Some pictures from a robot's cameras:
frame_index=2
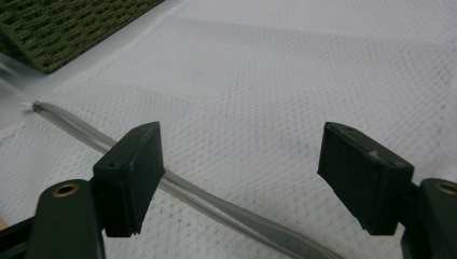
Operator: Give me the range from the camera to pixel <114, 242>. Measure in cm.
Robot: 15.7 centimeters.
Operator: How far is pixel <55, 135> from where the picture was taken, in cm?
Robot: 24.0 centimeters.
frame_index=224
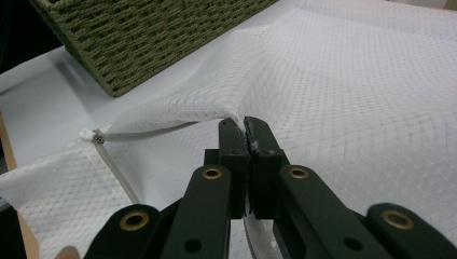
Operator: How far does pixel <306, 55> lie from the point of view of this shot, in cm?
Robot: 30.4 centimeters.
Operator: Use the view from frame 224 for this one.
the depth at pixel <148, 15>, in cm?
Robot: 28.9 centimeters.
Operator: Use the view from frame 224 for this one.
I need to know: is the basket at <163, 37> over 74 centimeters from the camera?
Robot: Nope.
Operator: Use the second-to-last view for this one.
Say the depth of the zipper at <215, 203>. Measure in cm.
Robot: 16.1 centimeters.
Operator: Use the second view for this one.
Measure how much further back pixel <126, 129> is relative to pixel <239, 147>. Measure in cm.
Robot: 13.6 centimeters.
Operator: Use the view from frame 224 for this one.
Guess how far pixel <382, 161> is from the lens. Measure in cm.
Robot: 18.8 centimeters.
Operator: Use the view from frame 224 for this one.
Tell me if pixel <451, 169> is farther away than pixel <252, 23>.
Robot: Nope.
